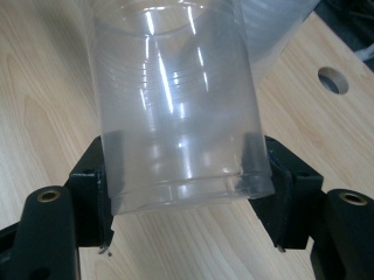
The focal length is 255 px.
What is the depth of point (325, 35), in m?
0.412
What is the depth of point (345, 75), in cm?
38.0
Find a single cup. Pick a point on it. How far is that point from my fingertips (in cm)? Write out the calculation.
Where the fingertips would meet: at (177, 154), depth ≈ 11.2 cm
Single cup: at (179, 105), depth ≈ 7.0 cm
Forward = object depth - fingertip depth = 7.0 - 11.2 = -4.2 cm
Right of the fingertips ≈ -0.3 cm
Down from the fingertips ≈ -1.6 cm
Straight-line distance = √(forward² + right² + down²) = √((-4.2)² + (-0.3)² + (-1.6)²) = 4.5 cm
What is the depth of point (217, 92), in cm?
7.2
